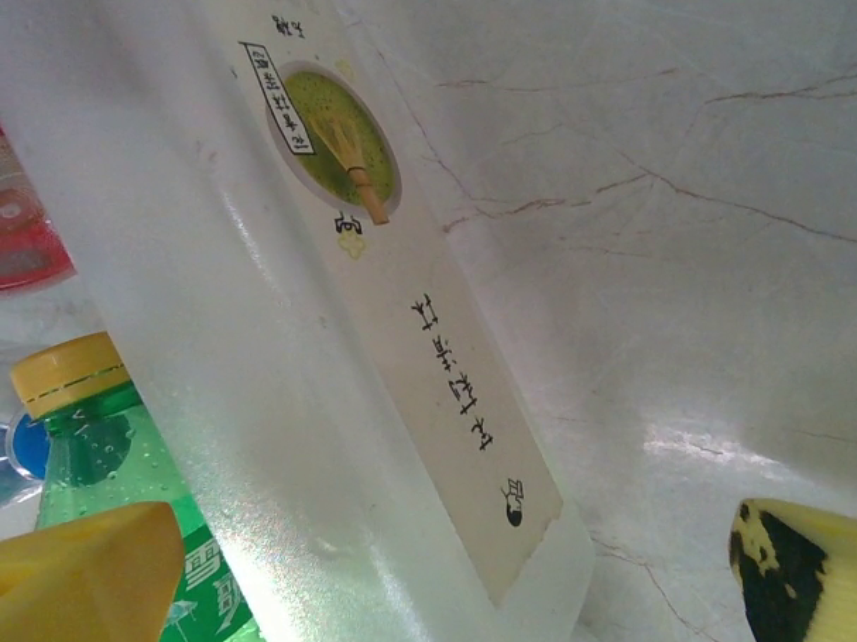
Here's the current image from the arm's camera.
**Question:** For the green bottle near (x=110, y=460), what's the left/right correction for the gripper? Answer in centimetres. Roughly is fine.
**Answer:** left: 10 centimetres

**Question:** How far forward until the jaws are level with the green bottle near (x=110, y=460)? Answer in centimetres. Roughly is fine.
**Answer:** 6 centimetres

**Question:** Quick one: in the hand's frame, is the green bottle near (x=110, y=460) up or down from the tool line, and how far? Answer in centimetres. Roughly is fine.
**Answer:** down: 3 centimetres

